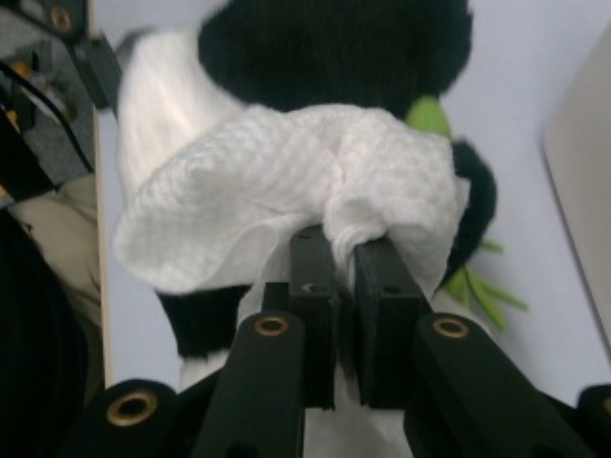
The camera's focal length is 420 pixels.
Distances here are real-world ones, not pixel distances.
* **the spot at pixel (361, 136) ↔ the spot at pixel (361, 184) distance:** 1.6cm
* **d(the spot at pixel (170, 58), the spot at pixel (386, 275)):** 9.6cm
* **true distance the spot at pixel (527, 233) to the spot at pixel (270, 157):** 20.8cm
